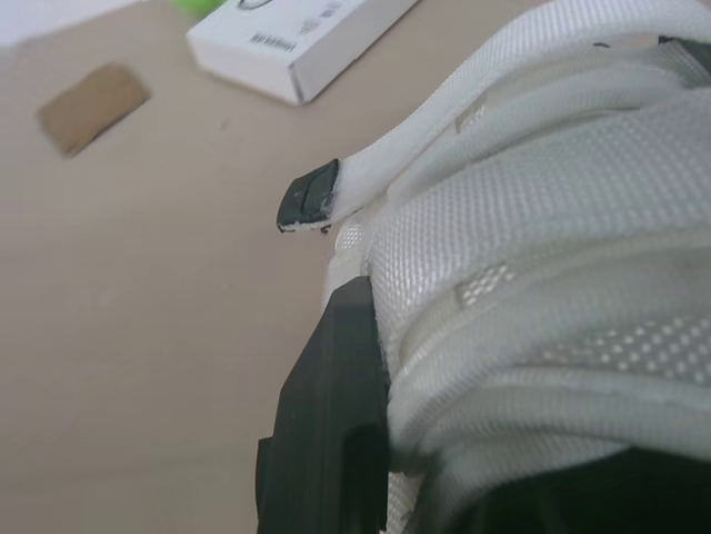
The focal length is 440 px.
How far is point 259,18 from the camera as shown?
32.6 centimetres

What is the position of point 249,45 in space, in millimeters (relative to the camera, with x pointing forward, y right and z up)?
(307, -79, 154)

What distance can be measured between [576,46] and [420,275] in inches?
1.91

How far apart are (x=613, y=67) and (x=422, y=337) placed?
0.055 m

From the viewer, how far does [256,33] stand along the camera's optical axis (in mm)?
312

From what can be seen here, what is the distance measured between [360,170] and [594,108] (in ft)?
0.172

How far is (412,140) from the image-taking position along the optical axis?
0.096 metres

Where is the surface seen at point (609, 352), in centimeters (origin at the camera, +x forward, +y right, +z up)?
(5.3, 3.0, -1.0)

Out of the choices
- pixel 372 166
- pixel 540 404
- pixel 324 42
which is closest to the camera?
pixel 540 404

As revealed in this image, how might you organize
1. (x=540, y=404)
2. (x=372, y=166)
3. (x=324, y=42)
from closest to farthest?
(x=540, y=404) → (x=372, y=166) → (x=324, y=42)

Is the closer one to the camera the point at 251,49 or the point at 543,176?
the point at 543,176

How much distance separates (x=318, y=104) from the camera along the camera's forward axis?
29.4 centimetres

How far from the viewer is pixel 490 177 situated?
0.208 feet

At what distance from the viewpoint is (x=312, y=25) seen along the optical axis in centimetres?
29.9

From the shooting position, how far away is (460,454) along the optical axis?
0.058 metres

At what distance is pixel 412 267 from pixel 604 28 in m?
0.052

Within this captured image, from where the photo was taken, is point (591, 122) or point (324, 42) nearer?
point (591, 122)

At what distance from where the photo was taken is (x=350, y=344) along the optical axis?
0.213 feet

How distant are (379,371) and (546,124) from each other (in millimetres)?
46

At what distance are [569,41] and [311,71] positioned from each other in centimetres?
24.3

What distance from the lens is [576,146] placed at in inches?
2.37

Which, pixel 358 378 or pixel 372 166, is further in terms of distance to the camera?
pixel 372 166

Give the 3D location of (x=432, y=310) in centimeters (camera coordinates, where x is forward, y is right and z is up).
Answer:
(6.1, 1.0, -0.6)
